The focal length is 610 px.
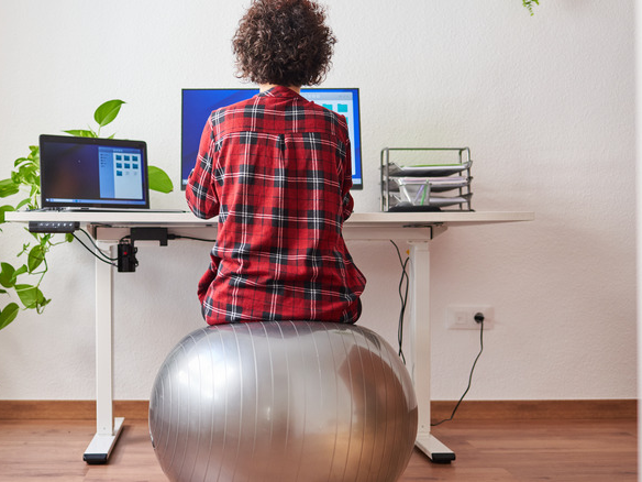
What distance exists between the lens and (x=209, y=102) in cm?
217

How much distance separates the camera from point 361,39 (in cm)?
244

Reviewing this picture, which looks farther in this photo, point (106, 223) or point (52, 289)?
point (52, 289)

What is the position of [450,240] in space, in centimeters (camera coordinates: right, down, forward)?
(51, 0, 248)

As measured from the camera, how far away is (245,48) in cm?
132

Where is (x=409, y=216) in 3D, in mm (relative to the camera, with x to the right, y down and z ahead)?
(261, -73, 1839)

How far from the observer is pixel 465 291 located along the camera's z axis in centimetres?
247

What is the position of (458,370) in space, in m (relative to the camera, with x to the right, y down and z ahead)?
(0.54, 0.51, 2.46)

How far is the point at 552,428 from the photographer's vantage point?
2.33 metres

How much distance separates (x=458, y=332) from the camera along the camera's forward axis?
2.47 metres

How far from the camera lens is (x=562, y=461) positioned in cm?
194

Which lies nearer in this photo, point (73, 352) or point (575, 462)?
point (575, 462)

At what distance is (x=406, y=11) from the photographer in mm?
2459

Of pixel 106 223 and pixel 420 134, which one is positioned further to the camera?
pixel 420 134

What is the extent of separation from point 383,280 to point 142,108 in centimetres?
116

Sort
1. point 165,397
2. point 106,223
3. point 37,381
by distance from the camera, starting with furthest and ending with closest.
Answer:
point 37,381, point 106,223, point 165,397

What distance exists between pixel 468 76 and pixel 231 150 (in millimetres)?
1528

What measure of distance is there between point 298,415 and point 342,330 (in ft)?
0.64

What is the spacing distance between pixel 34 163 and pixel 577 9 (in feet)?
7.18

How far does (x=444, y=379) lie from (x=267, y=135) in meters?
1.55

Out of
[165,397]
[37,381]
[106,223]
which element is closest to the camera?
[165,397]

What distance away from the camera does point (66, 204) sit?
6.21ft

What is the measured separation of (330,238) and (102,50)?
1.57 m
